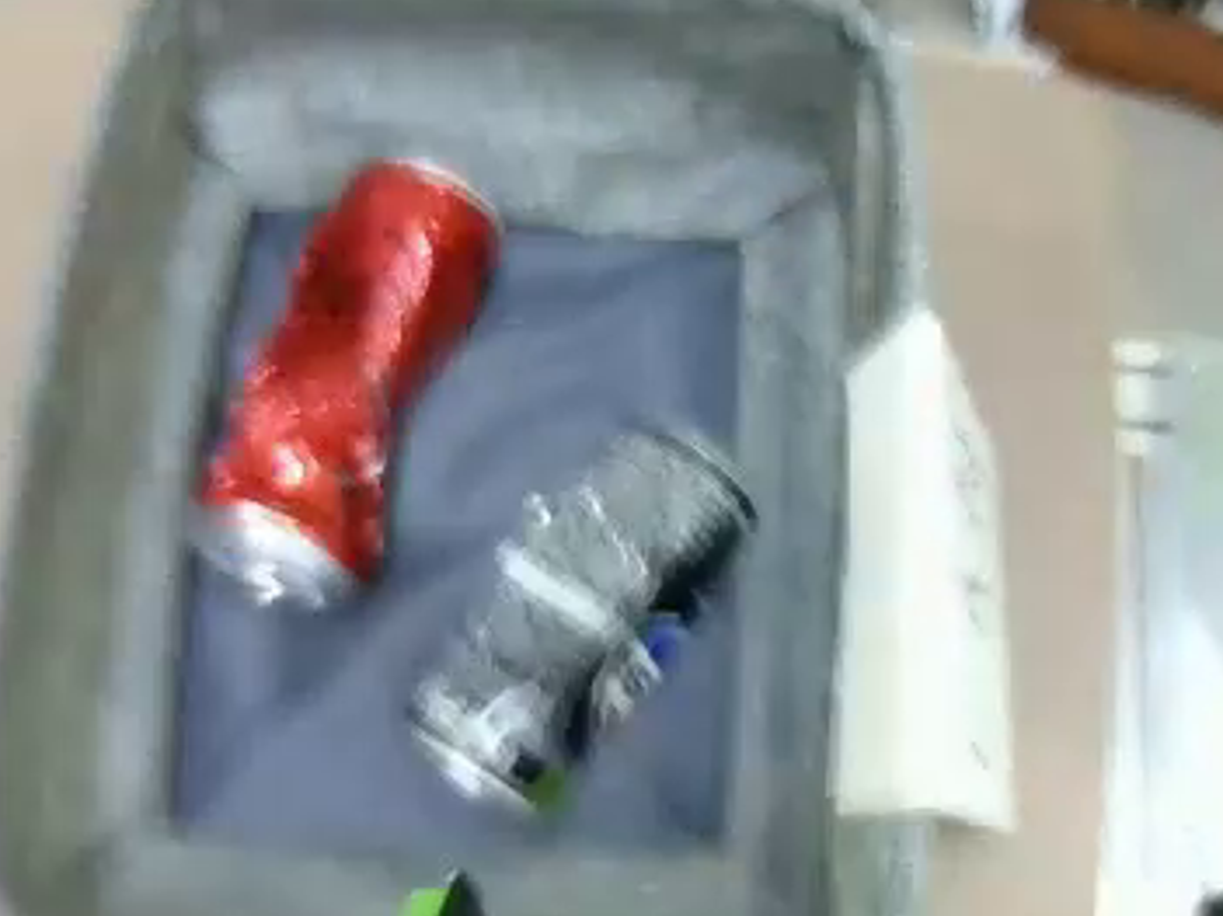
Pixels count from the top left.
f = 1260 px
line length the black can near [611, 565] to the red can near [391, 269] (mm):
107
the black can near [611, 565] depth (mm):
332
